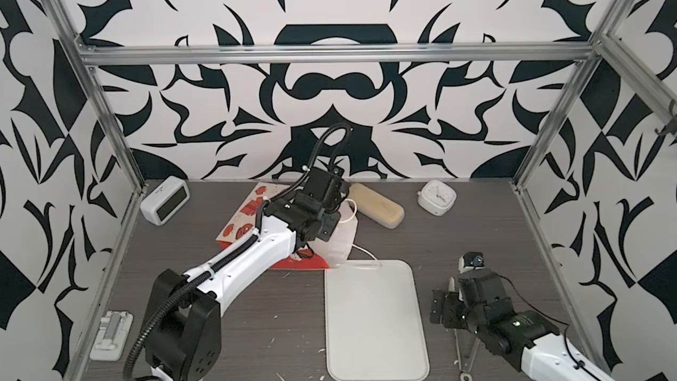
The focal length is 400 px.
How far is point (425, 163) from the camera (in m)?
1.240
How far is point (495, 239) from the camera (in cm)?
111.3
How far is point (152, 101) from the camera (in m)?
1.065
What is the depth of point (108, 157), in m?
1.133
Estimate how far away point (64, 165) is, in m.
0.922
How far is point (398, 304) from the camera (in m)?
0.971
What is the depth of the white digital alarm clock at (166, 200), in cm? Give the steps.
Edges: (146, 218), (186, 181)
Real size ≈ 14.9 cm
Size in pixels = sqrt((186 - 146)^2 + (218 - 181)^2) = 54 px
Depth = focal length * real size / size in pixels = 400 * 14.9 / 54 = 110.4 cm
